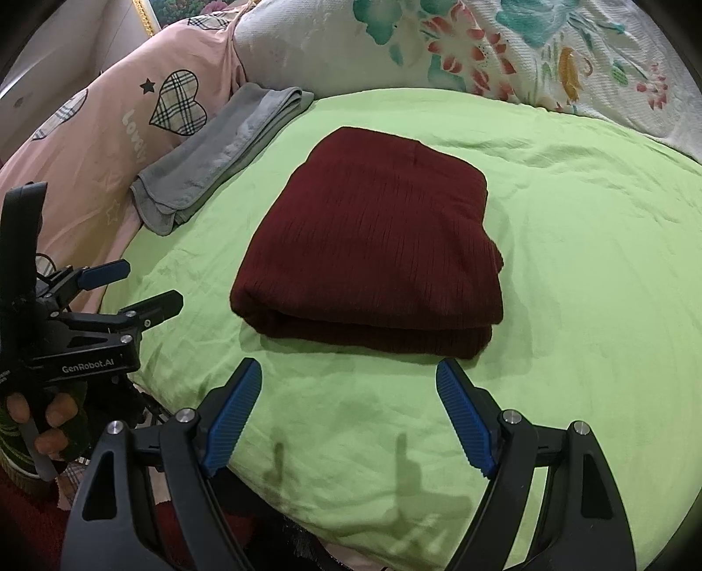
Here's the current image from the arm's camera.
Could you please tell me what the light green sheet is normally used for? It is normally used to cover a mattress on a bed.
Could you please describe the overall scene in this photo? A folded dark red ribbed garment lies on a bed covered with a light green sheet. Behind it are a folded grey cloth, a pink fabric with plaid hearts and a white cover with a floral pattern. Black gripper jaws with blue pads reach in from the bottom, and another gripper held by a hand is at the left.
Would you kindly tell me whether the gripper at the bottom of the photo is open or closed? The gripper is open.
What is the depth value of pixel [390, 325]? 0.189 meters
Who's farther from the camera here, pixel [355, 132] or the sweater @ [373, 245]? pixel [355, 132]
